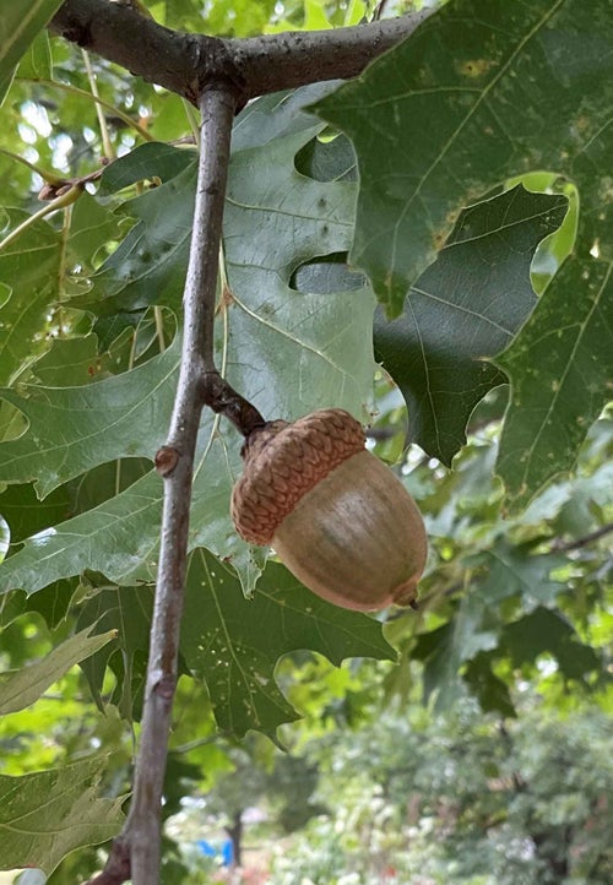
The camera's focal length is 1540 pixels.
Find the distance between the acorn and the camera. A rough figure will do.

roughly 0.18m

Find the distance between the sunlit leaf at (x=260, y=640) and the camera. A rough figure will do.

roughly 0.27m

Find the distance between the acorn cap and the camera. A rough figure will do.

roughly 0.18m

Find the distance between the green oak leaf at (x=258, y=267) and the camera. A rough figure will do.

roughly 0.22m

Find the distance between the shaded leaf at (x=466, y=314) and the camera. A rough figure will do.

roughly 0.21m

